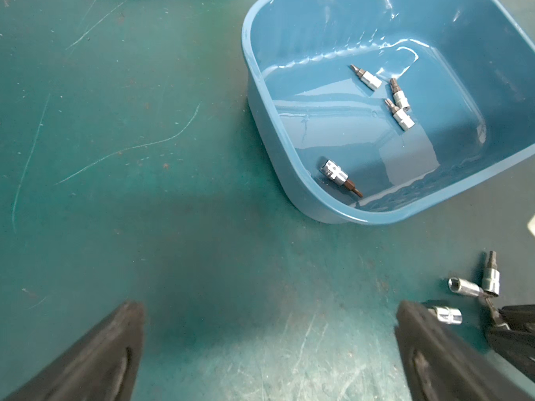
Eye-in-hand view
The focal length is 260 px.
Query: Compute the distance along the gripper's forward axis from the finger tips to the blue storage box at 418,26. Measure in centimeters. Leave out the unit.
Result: 23.8
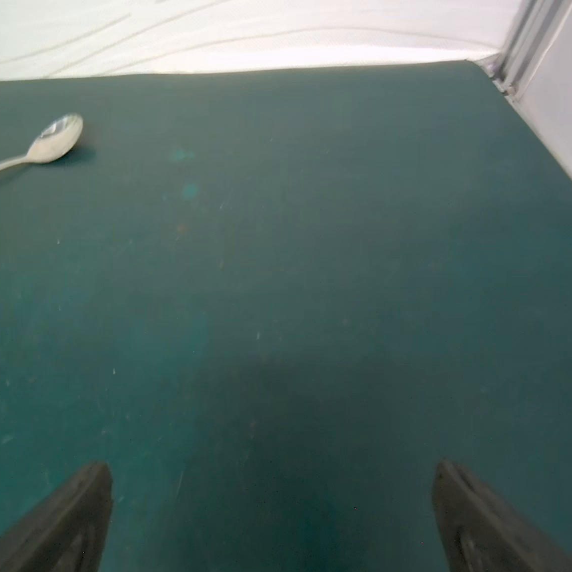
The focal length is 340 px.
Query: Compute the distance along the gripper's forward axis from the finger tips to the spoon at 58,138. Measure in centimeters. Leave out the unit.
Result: 25.3
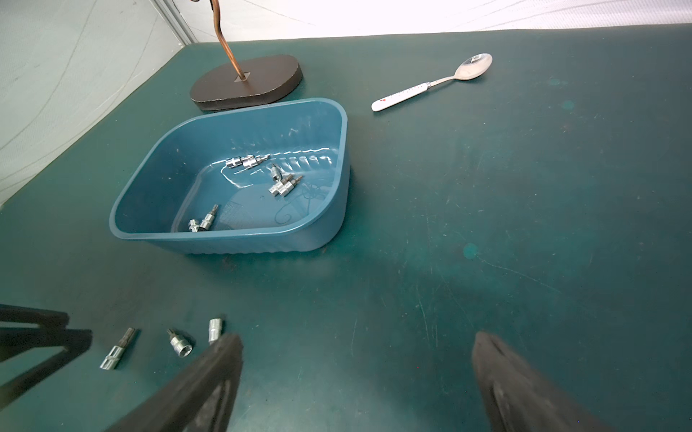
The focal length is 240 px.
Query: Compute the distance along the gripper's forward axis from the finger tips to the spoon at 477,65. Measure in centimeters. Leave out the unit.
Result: 35.5
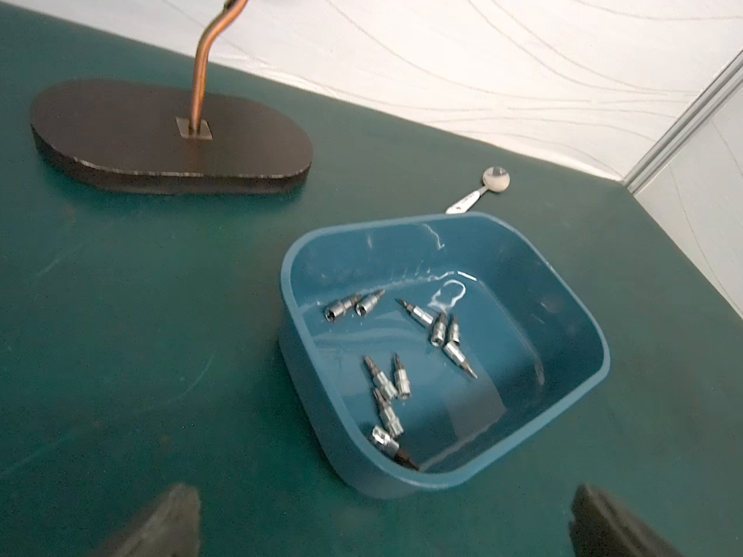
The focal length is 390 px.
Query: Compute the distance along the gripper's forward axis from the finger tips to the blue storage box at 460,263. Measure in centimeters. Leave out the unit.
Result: 28.2
